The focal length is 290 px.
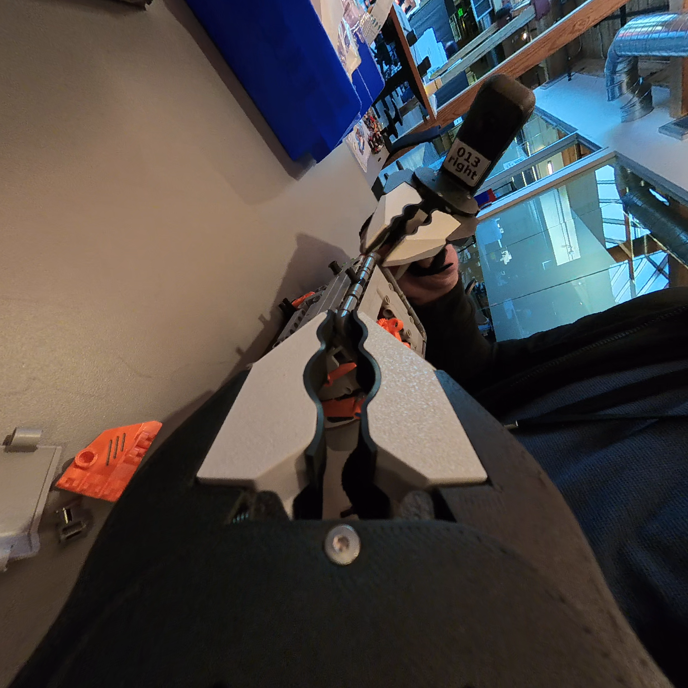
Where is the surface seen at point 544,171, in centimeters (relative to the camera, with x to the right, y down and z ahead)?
(294.1, -254.0, 424.1)

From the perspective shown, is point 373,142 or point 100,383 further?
point 373,142

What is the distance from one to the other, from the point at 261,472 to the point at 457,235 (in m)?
0.25

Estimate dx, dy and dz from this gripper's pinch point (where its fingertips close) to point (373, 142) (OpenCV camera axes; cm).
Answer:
(19.2, -127.8, 170.3)

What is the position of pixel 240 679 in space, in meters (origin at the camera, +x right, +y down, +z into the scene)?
(-0.013, 0.043, 0.037)

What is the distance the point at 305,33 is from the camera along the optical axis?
26.3cm

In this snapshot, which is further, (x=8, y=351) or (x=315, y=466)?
(x=8, y=351)

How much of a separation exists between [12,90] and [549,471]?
1.510ft

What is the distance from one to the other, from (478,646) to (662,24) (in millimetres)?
4240

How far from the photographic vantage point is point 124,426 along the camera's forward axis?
0.472ft

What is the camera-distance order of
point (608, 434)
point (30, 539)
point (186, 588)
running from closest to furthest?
point (186, 588) → point (30, 539) → point (608, 434)

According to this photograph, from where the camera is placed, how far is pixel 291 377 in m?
0.09

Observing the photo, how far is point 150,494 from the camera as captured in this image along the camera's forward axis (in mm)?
60

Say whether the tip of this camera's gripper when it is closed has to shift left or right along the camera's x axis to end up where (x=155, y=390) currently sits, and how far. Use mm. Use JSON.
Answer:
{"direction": "left", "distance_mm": 105}

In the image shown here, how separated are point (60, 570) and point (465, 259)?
4.70m

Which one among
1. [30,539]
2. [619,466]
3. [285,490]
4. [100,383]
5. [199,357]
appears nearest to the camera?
[285,490]

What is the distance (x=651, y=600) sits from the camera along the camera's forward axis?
0.633 feet

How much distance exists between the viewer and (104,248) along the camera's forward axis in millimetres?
160

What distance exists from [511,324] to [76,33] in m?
3.55

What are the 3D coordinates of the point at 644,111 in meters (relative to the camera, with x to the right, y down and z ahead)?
(3.196, -2.476, 3.070)

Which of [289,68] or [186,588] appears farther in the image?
[289,68]

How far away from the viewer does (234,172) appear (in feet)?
0.86

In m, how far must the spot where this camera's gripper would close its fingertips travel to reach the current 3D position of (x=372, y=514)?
0.20

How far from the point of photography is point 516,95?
22.0cm

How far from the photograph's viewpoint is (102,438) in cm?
13.4

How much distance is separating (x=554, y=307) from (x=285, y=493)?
3648 mm

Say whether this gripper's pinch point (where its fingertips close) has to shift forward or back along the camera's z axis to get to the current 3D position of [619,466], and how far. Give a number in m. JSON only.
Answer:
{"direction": "forward", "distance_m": 0.099}
